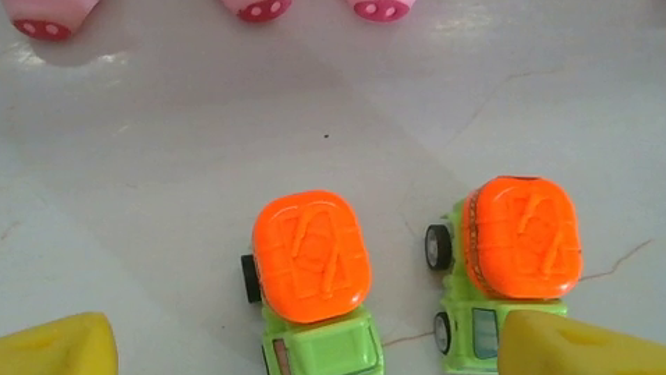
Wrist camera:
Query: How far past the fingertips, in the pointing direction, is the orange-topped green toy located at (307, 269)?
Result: 2.8 cm
